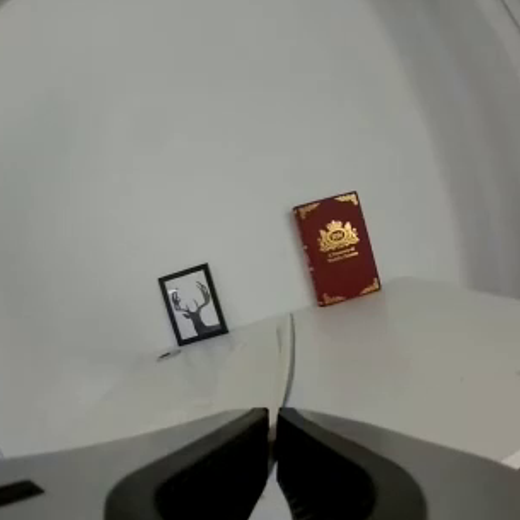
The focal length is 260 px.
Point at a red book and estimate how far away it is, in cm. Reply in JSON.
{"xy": [331, 225], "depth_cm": 64.2}
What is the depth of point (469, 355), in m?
0.257
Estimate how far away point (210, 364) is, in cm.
49.4
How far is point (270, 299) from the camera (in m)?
0.703
